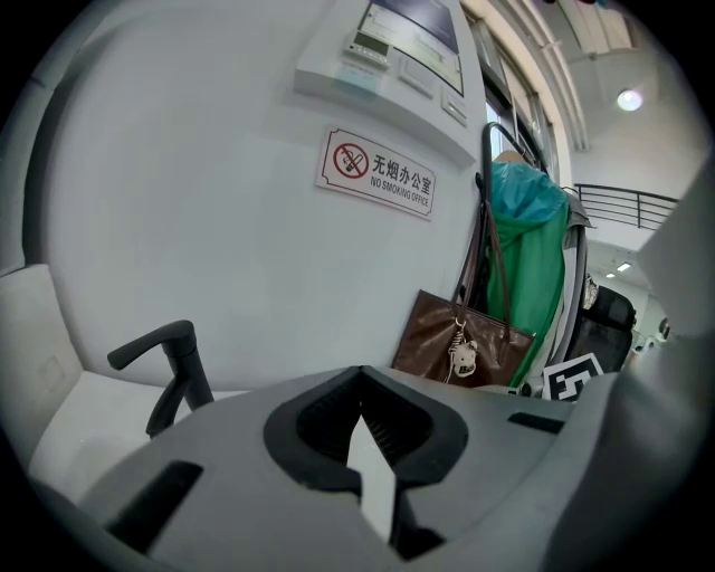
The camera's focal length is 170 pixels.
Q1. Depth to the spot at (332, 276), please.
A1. It's 0.290 m away.

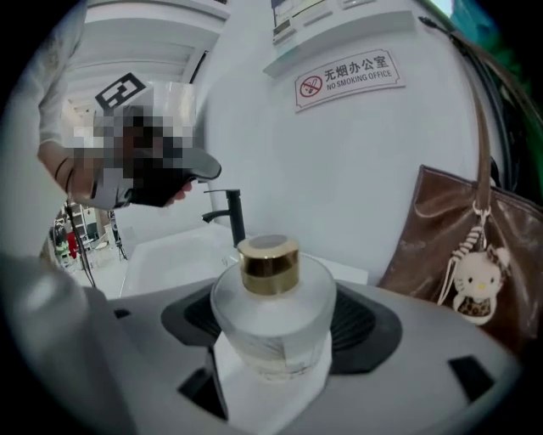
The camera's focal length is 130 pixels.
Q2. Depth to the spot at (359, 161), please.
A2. It's 0.207 m away.

